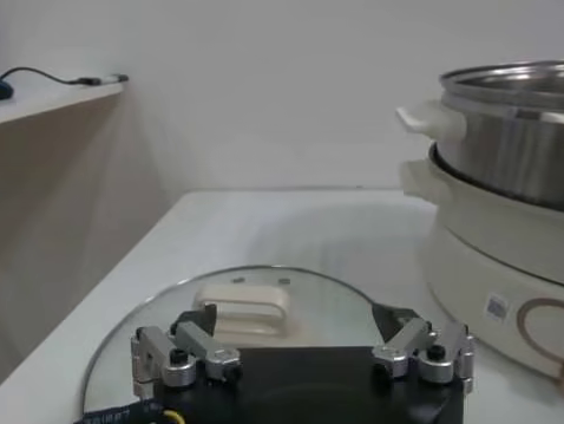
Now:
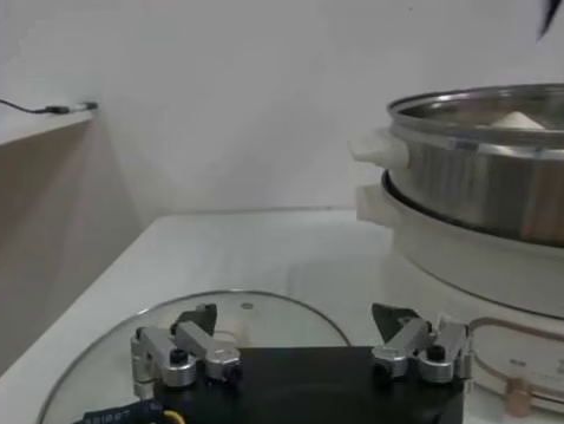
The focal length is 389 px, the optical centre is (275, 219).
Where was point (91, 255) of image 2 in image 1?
[119, 229]
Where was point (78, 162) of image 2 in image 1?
[108, 135]
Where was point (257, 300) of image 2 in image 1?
[294, 276]
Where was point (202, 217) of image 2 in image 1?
[230, 193]
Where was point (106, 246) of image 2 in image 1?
[134, 220]
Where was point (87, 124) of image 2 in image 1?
[118, 96]
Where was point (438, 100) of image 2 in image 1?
[488, 72]
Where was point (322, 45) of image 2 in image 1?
[360, 15]
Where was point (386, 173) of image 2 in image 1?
[434, 148]
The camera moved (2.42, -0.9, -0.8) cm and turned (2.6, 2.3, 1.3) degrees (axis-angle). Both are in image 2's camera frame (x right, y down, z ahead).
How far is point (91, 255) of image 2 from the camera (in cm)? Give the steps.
Match in image 1: (119, 229)
Lens distortion: small
Corrected for the turn = (119, 229) rotated by (-2.6, -2.3, -1.3) degrees = (101, 251)
Shift in x = 101 − 91 = 10 px
Pixels from centre = 101 − 275 = -174 px
Depth = (focal length × move right − pixels from centre × move ahead) / shift = (389 × 2.42 − (-174) × (-0.8)) / 10 = (941.38 − 139.2) / 10 = 802.18 / 10 = 80.2 cm
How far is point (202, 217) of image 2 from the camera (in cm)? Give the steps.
Match in image 1: (230, 193)
Lens distortion: small
Corrected for the turn = (230, 193) rotated by (-2.6, -2.3, -1.3) degrees = (214, 212)
Shift in x = 214 − 202 = 12 px
Pixels from centre = 214 − 275 = -61 px
Depth = (focal length × move right − pixels from centre × move ahead) / shift = (389 × 2.42 − (-61) × (-0.8)) / 12 = (941.38 − 48.8) / 12 = 892.58 / 12 = 74.4 cm
